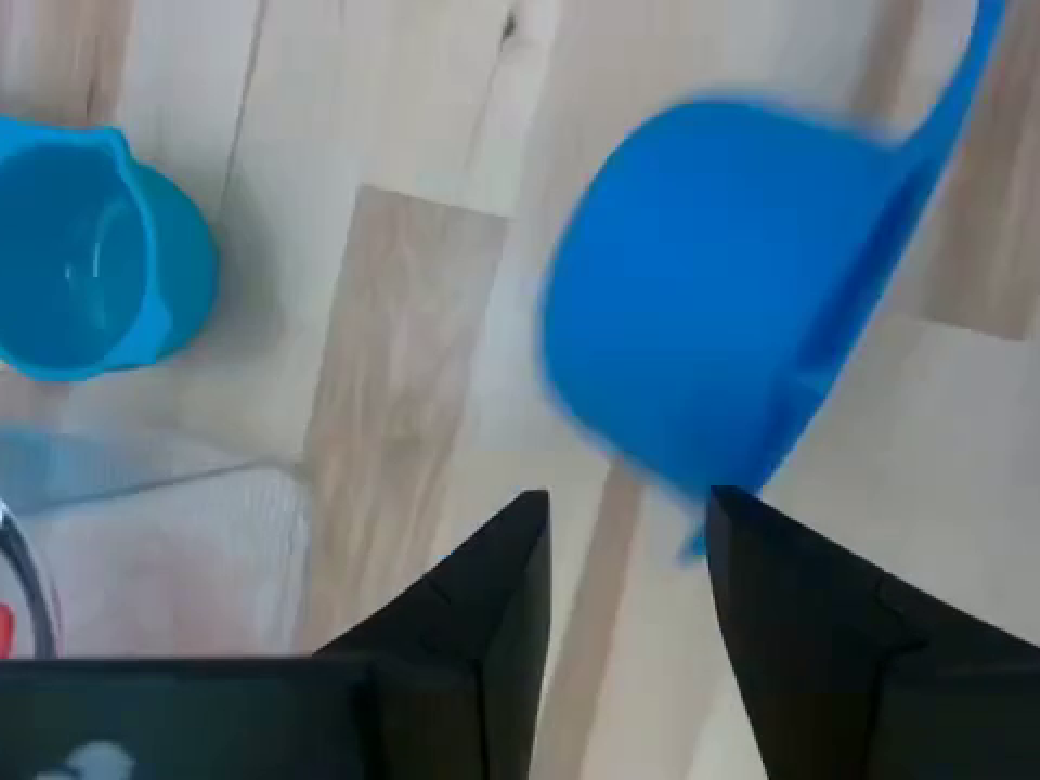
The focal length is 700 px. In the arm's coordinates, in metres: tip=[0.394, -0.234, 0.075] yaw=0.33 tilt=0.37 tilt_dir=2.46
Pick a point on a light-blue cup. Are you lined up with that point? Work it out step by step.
Light-blue cup: pixel (66, 237)
Spot straight below the gripper: (660, 457)
Gap right in the picture ≈ -0.172 m
Gap up in the picture ≈ 0.064 m
Picture right, in the arm's axes = (cos(yaw), sin(yaw)) = (cos(0.33), sin(0.33)) = (0.946, 0.324)
Picture up, in the arm's axes = (-sin(yaw), cos(yaw)) = (-0.324, 0.946)
Move = gap right * picture right + gap up * picture up = -0.172 * (0.946, 0.324) + 0.064 * (-0.324, 0.946) = (-0.183, 0.005) m
Target = tip + move = (0.394, -0.234) + (-0.183, 0.005) = (0.211, -0.229) m
Length of the move = sqrt((-0.183)^2 + 0.005^2) = 0.183 m
Lined up (within 0.02 m)? 0.183 >= 0.02, so no
